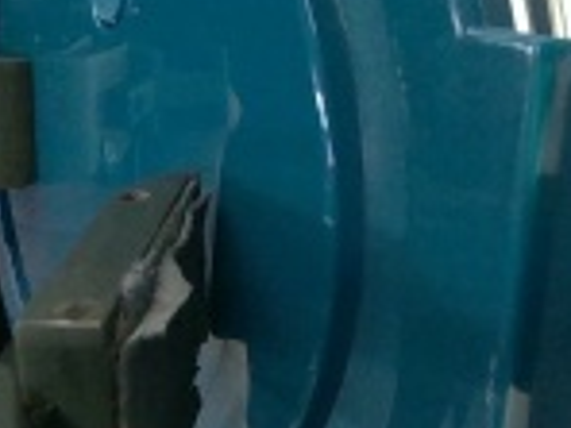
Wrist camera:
Kindly provide the distance between the surface at column 353, row 321 and the surface at column 549, row 17. [centimeters] 3.4
Is the surface at column 549, row 17 at less than 5 cm from the camera? no
How far does the surface at column 353, row 321 lie from the point of view of this shot in centimeters? 8.3
